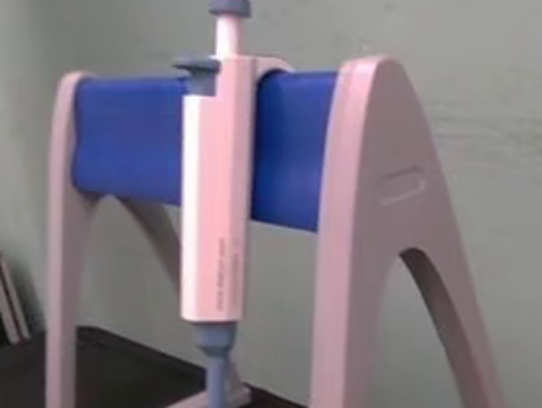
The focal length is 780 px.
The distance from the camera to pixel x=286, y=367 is 42 in.
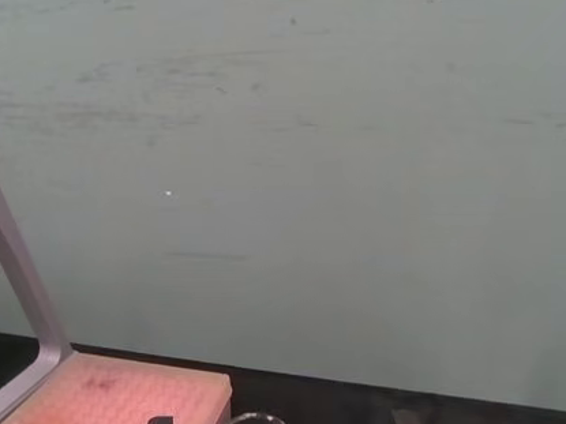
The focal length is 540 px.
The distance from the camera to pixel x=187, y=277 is 29 in.
